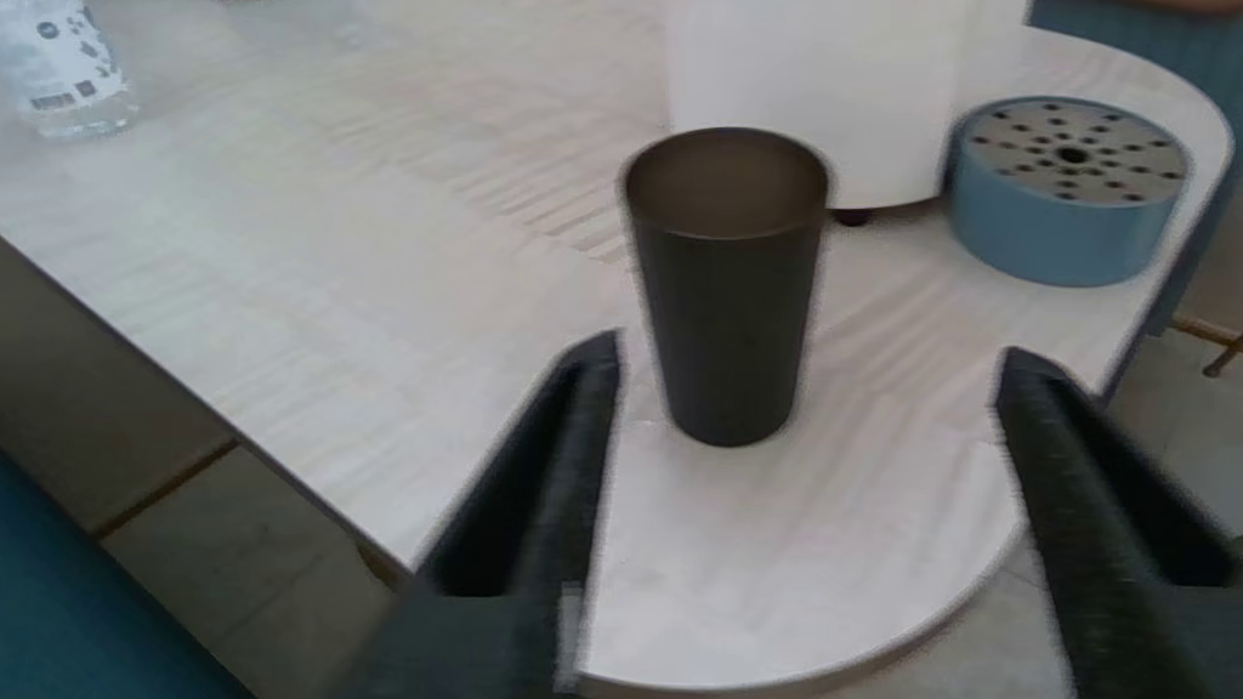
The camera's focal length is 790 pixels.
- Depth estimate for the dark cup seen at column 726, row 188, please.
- 328mm
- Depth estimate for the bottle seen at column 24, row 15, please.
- 556mm
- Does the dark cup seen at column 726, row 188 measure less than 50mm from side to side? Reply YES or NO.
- NO
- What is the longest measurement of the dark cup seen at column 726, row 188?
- 136mm
